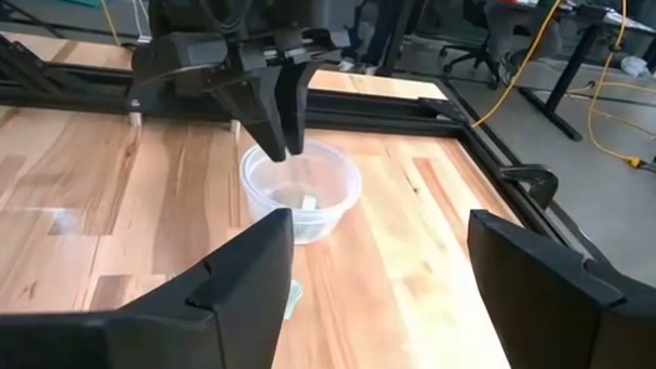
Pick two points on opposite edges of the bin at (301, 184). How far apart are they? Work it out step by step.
Physical size: about 9.6 cm
Opposite edges: (248, 199), (361, 184)
Size in pixels = sqrt((361 - 248)^2 + (199 - 184)^2) = 114 px
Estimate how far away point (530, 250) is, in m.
0.078
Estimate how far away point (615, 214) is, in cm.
210.5
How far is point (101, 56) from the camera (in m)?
0.536
